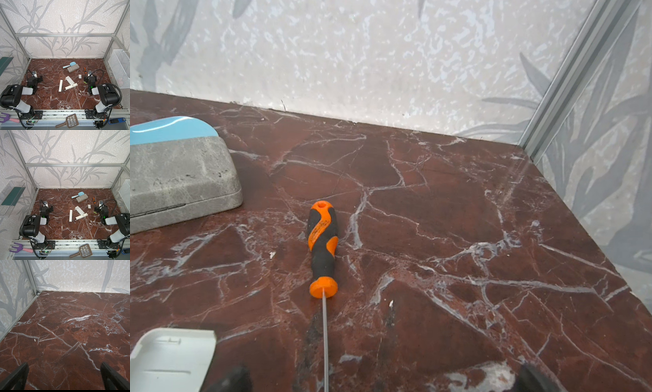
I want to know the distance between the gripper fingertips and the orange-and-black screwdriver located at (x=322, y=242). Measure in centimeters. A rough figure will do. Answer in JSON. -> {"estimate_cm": 13}
